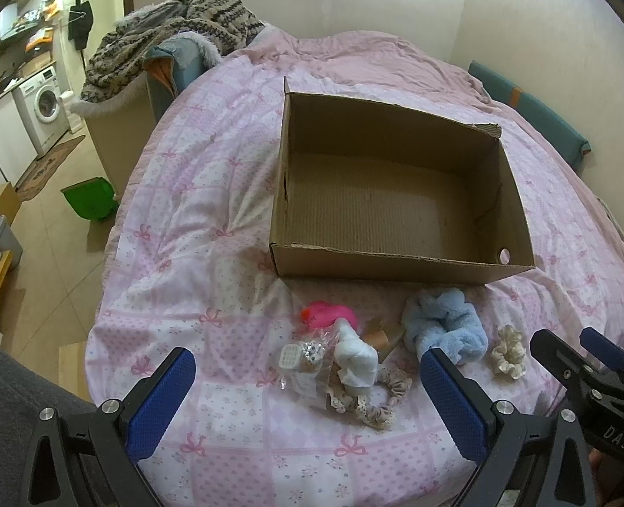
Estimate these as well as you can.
> Compute the depth of the spot at (345, 213) in camera coordinates. Reply in plain English.
It's roughly 329 mm from the lens.
> Compute the depth of the spot at (409, 490) in camera coordinates. Reply in plain English.
It's roughly 137 mm from the lens.
> Compute the depth of the spot at (236, 459) in camera coordinates. Reply in plain English.
It's roughly 156 mm from the lens.
> Compute the depth of the spot at (285, 273) in camera coordinates. Reply in plain English.
It's roughly 280 mm from the lens.
> Compute the depth of the spot at (136, 273) in camera coordinates. Reply in plain English.
It's roughly 280 mm from the lens.
> Compute the depth of the spot at (188, 400) in camera coordinates. Reply in plain English.
It's roughly 191 mm from the lens.
